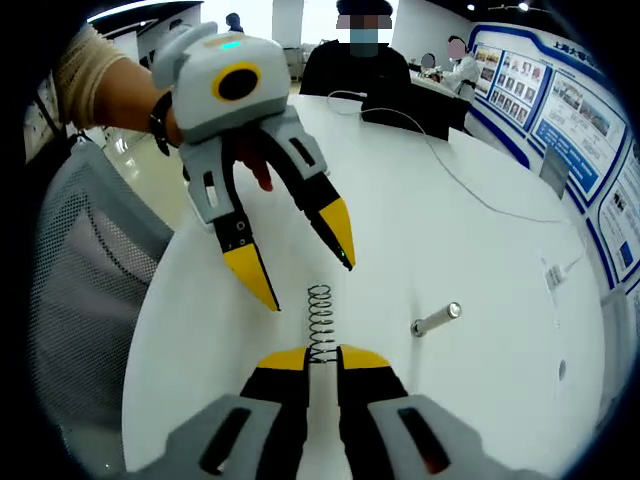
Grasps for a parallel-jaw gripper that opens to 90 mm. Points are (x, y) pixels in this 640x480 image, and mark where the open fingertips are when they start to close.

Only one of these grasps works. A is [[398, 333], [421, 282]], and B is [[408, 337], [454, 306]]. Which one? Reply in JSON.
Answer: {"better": "B", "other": "misses"}

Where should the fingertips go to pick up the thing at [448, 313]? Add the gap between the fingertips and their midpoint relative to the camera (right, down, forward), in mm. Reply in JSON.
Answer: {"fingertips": [[426, 347], [438, 297]], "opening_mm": 46, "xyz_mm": [87, 59, 145]}

